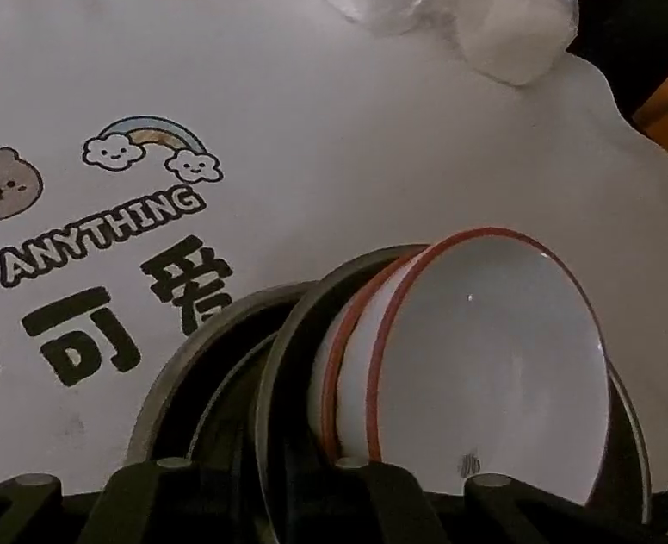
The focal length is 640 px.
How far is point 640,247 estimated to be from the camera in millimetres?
397

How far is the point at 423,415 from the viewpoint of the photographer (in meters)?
0.168

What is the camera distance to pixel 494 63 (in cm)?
41.6

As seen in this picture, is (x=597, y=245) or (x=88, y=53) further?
(x=597, y=245)

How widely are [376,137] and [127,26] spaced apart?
14.0 centimetres

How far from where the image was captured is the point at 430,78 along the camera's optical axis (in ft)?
1.295

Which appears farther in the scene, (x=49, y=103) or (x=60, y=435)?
(x=49, y=103)

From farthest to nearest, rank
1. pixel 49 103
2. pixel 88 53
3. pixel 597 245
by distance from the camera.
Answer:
pixel 597 245 → pixel 88 53 → pixel 49 103

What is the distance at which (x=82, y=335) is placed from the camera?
19.9 cm

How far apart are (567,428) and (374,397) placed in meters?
0.080

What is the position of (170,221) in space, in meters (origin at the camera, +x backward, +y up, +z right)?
(-0.241, 0.020, -0.062)

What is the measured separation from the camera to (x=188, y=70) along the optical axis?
297 millimetres

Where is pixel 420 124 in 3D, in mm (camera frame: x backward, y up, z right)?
(-358, 83, 50)

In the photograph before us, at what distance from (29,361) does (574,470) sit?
0.556 feet

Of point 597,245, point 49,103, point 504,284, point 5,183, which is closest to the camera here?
point 504,284

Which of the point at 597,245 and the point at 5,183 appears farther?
the point at 597,245

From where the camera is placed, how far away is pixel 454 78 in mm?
407

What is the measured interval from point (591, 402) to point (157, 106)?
214 mm

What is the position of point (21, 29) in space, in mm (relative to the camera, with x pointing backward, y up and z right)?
(-264, 116, -145)

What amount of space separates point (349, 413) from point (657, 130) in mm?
766

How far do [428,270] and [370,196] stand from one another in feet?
0.495

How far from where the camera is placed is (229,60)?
0.315 meters

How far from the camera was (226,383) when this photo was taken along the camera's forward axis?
177 millimetres
